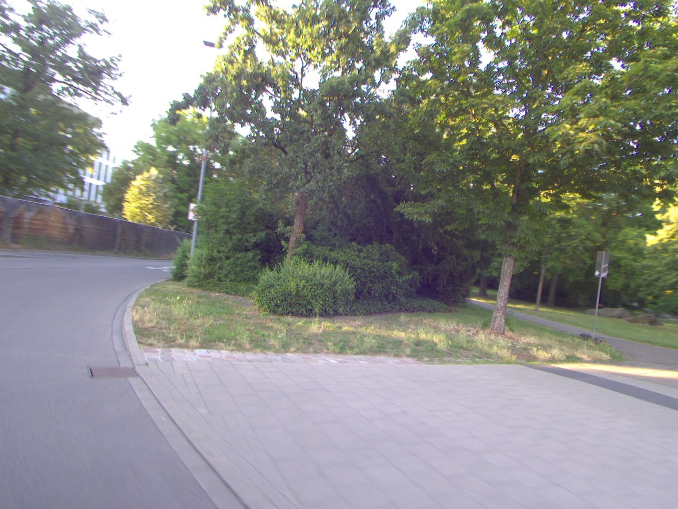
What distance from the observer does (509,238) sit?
11.8 metres

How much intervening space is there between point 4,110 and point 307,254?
17.6 m

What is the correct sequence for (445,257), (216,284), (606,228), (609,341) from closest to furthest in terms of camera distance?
(216,284) → (609,341) → (445,257) → (606,228)

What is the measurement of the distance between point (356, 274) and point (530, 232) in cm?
494

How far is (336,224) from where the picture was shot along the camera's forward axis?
18.1m

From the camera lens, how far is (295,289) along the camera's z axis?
33.6ft

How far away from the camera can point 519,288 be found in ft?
135

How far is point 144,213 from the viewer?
118 ft

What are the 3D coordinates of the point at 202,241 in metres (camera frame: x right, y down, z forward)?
(-4.70, -0.43, 14.51)

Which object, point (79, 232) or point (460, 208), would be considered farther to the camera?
point (79, 232)

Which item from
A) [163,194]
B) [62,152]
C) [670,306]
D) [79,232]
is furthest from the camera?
[670,306]

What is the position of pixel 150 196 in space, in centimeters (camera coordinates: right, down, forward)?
(-1545, -454, 3475)

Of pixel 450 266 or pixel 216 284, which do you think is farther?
pixel 450 266

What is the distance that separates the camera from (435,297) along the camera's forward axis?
20.1 metres

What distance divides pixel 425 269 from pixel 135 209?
26.7 meters

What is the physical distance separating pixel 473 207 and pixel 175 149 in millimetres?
47337

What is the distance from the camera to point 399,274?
14.2 m

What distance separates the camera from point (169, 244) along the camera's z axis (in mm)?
34125

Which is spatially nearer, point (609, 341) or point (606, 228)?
point (609, 341)

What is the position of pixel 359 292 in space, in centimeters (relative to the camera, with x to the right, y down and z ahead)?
(65, 114, 1298)

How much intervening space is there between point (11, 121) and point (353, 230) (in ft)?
55.4

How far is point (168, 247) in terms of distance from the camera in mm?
34123

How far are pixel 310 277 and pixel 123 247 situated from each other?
22.0 metres
